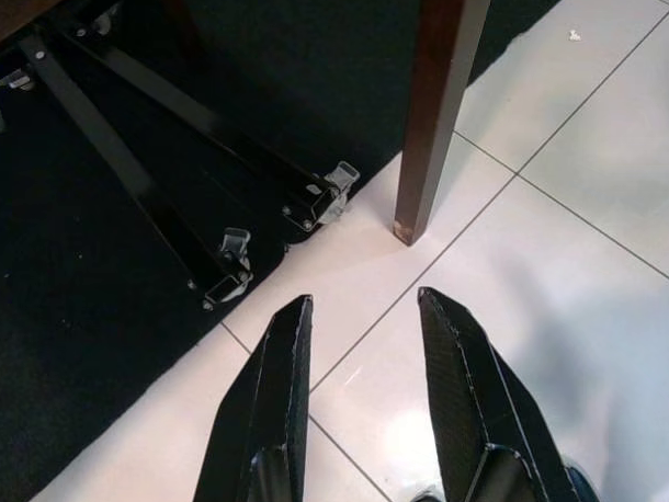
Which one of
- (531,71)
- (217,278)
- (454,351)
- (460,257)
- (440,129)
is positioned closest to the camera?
(454,351)

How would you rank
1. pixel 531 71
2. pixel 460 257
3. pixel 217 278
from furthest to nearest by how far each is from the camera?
pixel 531 71, pixel 460 257, pixel 217 278

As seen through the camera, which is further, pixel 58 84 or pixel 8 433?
pixel 58 84

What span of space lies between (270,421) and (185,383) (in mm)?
696

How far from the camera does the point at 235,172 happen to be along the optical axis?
81.5 centimetres

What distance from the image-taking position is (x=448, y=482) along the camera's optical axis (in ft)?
0.27

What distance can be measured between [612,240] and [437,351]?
0.80 metres

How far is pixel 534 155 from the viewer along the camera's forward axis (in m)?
0.82

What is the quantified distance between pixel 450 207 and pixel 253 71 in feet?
1.61

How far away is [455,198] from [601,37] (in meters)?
0.50

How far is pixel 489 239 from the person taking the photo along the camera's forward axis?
2.507ft

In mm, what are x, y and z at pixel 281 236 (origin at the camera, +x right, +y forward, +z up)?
(-94, 773, 25)

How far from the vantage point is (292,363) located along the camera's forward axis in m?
0.08

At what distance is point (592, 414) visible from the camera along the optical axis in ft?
2.14

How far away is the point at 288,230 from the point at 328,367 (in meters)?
0.24

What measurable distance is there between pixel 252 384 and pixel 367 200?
740 millimetres

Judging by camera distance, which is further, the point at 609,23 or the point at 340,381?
the point at 609,23

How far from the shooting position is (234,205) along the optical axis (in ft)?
2.60

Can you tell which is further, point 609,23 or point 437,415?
point 609,23

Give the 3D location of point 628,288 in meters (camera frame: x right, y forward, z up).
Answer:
(0.484, 0.727, -0.062)

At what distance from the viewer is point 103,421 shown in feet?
2.24

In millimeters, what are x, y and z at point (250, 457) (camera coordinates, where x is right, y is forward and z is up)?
(-13, 66, -31)

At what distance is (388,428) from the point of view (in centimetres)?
66.2
